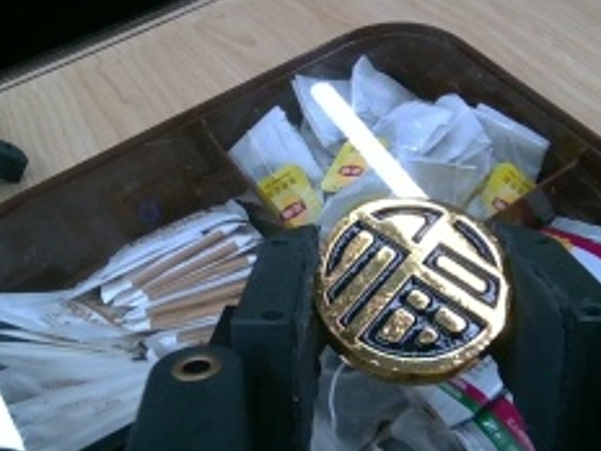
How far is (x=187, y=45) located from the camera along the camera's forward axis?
1.341ft

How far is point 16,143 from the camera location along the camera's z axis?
1.215 ft

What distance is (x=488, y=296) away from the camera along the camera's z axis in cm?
8.8

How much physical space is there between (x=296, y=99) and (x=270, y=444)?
22.9 cm

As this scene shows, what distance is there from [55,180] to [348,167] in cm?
12.9

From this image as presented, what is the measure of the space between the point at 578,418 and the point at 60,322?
21.1 cm

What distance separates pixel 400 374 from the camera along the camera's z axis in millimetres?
84

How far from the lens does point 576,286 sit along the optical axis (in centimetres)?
7.5

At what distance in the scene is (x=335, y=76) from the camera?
0.960 feet

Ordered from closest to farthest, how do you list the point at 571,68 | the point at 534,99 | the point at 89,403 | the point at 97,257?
the point at 89,403 → the point at 534,99 → the point at 97,257 → the point at 571,68

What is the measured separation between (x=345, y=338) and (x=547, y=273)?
1.26 inches

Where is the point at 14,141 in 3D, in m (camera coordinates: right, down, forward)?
(-0.179, -0.053, 0.373)

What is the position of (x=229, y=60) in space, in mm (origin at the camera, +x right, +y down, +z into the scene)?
(-48, -112, 392)

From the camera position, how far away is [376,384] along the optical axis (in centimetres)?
18.2

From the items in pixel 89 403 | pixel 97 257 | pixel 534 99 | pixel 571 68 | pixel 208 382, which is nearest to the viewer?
pixel 208 382

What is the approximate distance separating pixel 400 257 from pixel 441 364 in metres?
0.020

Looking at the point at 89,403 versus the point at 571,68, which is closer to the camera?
the point at 89,403

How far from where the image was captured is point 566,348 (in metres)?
0.068

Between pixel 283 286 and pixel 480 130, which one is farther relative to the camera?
pixel 480 130

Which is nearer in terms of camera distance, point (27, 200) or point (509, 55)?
point (27, 200)

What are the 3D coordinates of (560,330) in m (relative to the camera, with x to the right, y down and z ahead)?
(0.034, 0.014, 0.070)

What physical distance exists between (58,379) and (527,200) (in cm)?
19.3

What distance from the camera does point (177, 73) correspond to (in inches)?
15.41
